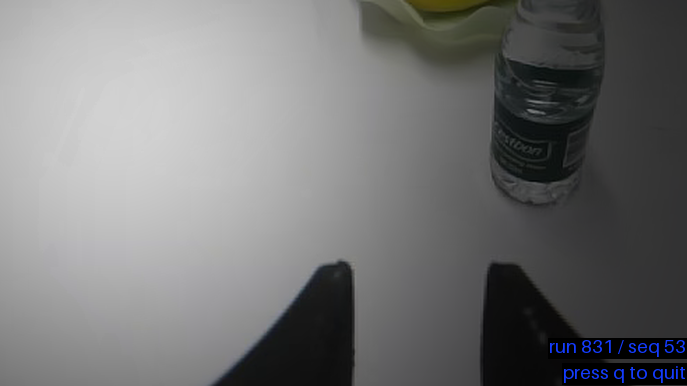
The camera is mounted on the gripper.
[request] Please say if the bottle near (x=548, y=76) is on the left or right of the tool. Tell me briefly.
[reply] Pretty sure it's right.
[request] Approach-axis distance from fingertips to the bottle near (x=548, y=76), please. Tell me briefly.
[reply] 24 centimetres ahead.
